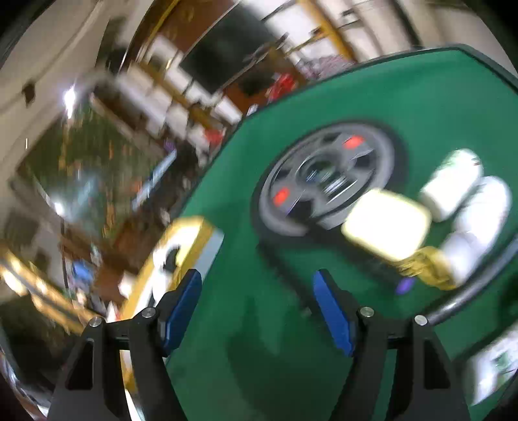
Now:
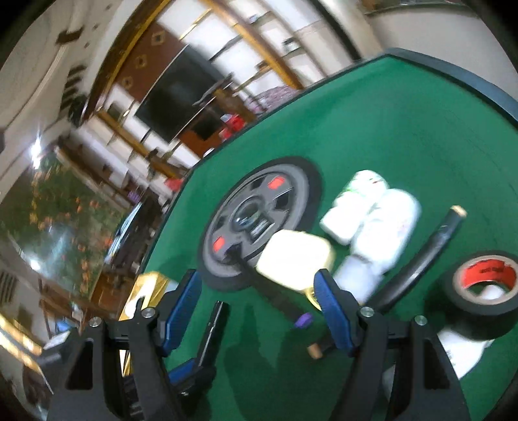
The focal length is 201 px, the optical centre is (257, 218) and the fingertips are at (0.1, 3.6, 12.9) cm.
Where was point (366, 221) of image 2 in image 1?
[469, 202]
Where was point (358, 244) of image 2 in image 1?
[463, 223]
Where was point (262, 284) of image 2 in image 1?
[343, 248]
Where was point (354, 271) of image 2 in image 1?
[458, 248]
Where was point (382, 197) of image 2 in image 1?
[482, 180]
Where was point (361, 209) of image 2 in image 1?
[463, 186]
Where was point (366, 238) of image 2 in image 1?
[472, 218]
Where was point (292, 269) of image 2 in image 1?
[387, 236]
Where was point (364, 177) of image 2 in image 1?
[466, 155]
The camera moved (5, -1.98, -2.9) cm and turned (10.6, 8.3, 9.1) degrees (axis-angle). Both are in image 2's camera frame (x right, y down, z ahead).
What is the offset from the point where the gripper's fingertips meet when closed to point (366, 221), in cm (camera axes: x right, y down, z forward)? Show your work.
In image 1: (469, 202)
Lens distortion: too large to triangulate
Estimated depth: about 12.5 cm
Right of the camera: about 7.6 cm
Down from the camera: about 0.2 cm
From the fingertips = (right, down, depth) - fingertips = (7.6, 0.2, 12.5) - (0.1, 3.6, 12.9) = (7.5, -3.4, -0.4) cm
Between the fingers? no
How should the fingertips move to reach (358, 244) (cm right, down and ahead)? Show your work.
In image 1: (463, 223)
Lens distortion: too large to triangulate
Estimated depth: about 11.9 cm
Right of the camera: about 6.6 cm
Down from the camera: about 1.7 cm
From the fingertips = (right, down, depth) - fingertips = (6.6, 1.7, 11.9) - (0.1, 3.6, 12.9) = (6.5, -1.9, -1.0) cm
Between the fingers? no
